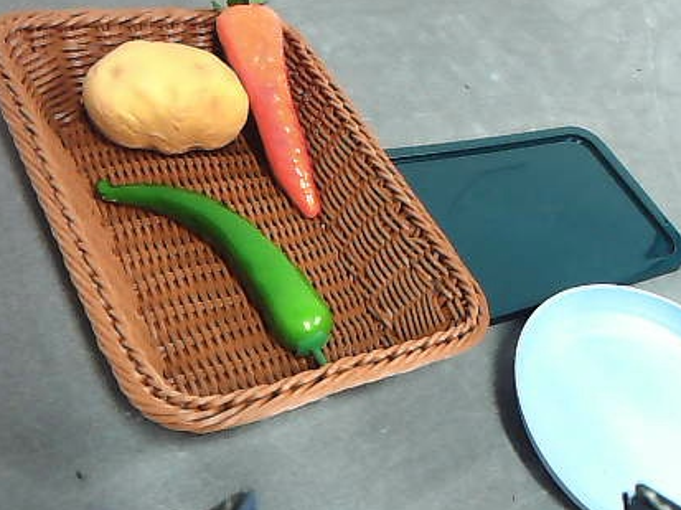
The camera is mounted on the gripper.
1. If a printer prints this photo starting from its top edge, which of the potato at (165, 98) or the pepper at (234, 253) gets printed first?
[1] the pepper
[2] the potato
[2] the potato
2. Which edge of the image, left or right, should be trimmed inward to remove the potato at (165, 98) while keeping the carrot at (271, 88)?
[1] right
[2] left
[2] left
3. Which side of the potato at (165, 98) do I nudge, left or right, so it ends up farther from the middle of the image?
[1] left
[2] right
[2] right
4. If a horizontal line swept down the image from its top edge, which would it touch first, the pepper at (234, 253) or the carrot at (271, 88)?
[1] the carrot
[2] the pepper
[1] the carrot
